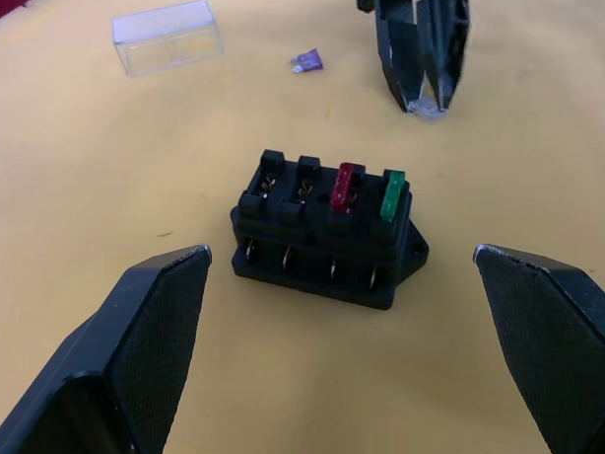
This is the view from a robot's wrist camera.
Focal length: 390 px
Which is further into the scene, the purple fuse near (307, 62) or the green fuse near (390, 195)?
I'd go with the purple fuse.
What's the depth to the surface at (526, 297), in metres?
Roughly 0.079 metres.
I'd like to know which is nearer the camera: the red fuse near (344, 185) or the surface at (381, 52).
That would be the red fuse near (344, 185).
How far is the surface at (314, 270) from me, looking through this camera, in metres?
0.150 metres.
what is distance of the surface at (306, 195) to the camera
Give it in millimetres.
Close to 149 millimetres.
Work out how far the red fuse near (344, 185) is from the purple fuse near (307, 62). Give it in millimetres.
Best guess: 143 millimetres.
